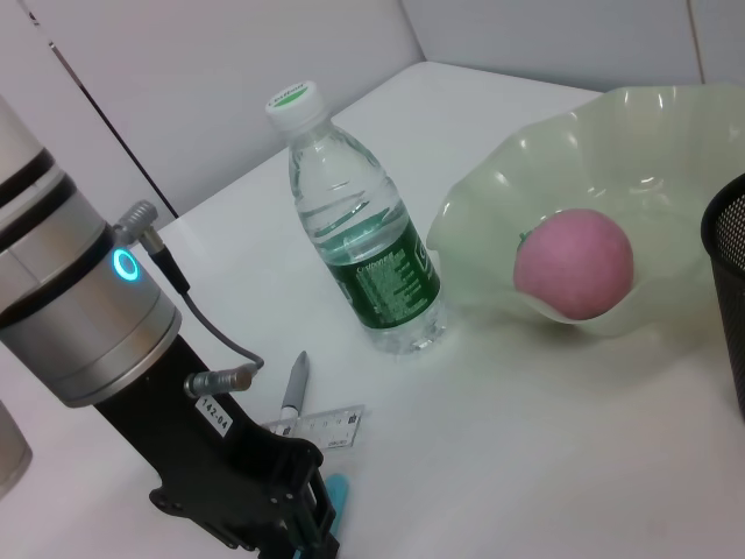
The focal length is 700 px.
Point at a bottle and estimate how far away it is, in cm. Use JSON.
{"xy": [361, 252], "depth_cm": 40.7}
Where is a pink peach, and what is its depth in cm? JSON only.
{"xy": [574, 263], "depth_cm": 37.7}
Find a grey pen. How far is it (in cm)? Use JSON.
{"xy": [295, 386], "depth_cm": 46.4}
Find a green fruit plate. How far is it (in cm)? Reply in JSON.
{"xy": [653, 151], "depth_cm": 46.5}
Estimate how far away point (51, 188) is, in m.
0.26
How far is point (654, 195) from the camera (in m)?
0.47
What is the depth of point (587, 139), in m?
0.48
